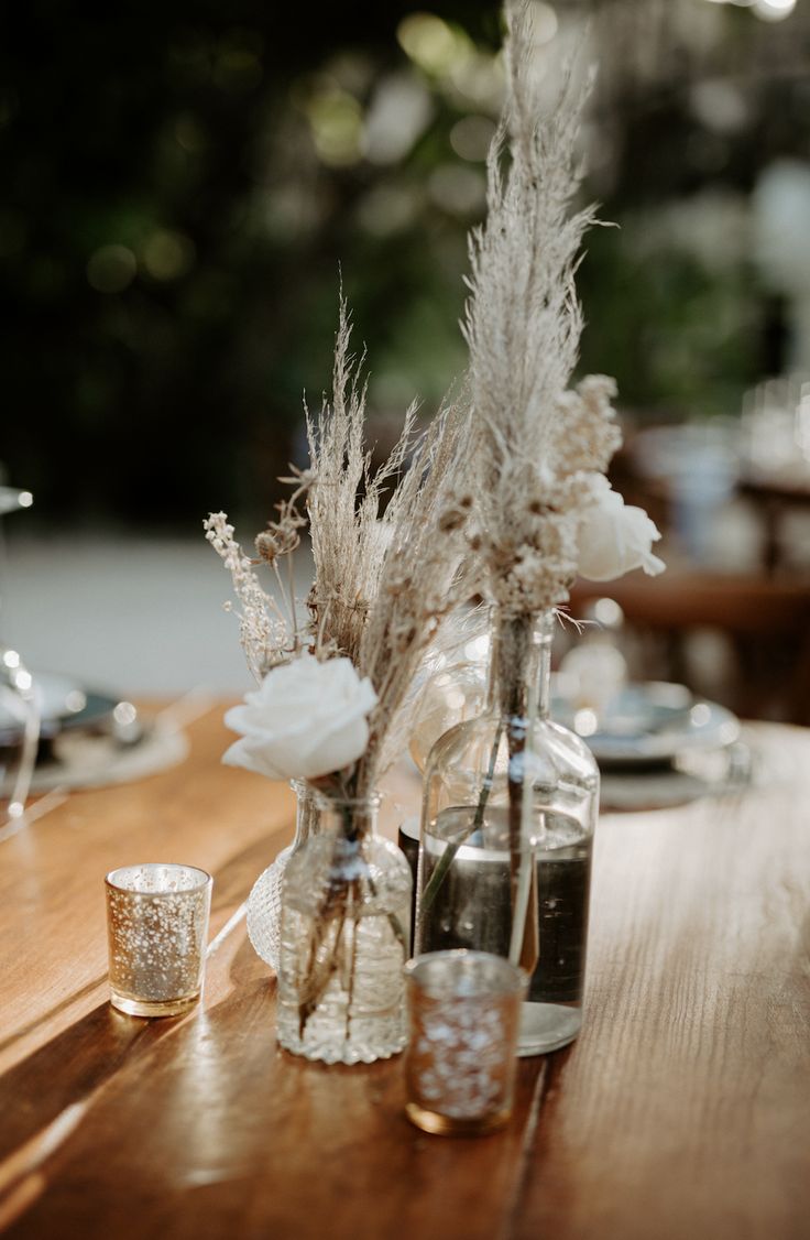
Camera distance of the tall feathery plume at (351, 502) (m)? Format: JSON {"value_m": 0.906}
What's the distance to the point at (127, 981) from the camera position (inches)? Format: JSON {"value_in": 37.8}
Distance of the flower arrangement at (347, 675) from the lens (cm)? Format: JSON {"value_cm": 84.8}
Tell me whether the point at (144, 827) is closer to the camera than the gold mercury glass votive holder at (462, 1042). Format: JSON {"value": false}
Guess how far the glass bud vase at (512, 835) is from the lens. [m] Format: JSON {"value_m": 0.893}
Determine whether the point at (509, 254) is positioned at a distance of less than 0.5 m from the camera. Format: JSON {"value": false}
